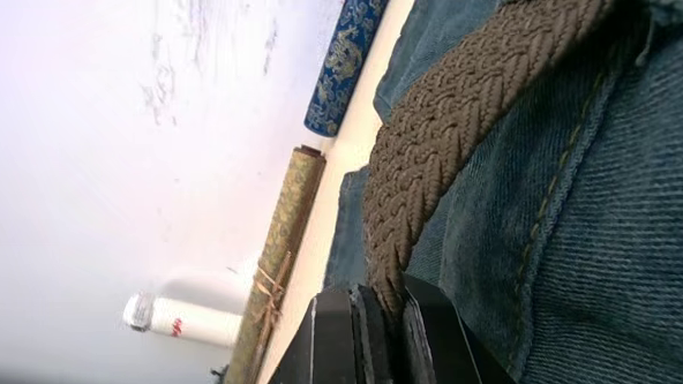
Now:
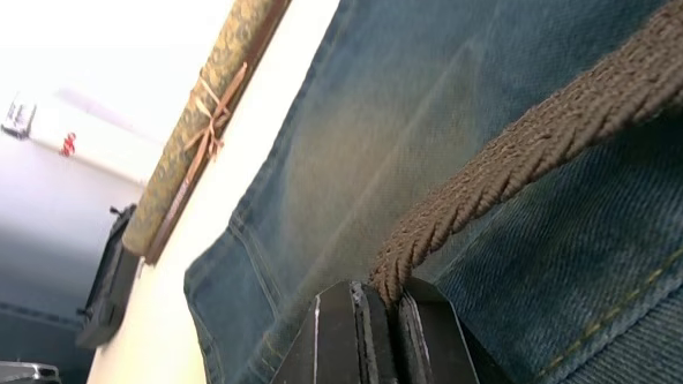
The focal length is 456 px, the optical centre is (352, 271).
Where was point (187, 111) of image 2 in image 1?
[253, 293]
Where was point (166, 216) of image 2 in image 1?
[248, 376]
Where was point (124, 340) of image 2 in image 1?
out of view
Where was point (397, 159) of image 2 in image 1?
hidden
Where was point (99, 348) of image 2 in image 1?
out of view
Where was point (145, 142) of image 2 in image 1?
[232, 313]
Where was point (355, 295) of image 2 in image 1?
on the gripper
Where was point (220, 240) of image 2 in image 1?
out of view
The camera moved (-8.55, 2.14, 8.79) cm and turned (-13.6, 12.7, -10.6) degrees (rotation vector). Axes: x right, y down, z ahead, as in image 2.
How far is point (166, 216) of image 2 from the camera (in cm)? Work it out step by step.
Match in image 1: (248, 376)
Lens distortion: small
With the camera's turn undone = (248, 376) rotated by (13.6, -12.7, 10.6) degrees = (129, 238)
Parallax in x = 129 - 166 = -37 px
Pixels from centre = 129 - 352 = -223 px
Depth = (focal length * move right - pixels from centre * move ahead) / parallax = (456 * (-8.55) - (-223) * 8.79) / (-37) = (-3898.8 - (-1960.17)) / (-37) = -1938.63 / (-37) = 52.4 cm
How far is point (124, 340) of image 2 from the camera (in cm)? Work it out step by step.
Match in image 1: out of view, so can't triangulate
Depth by eye ≈ 57.4 cm
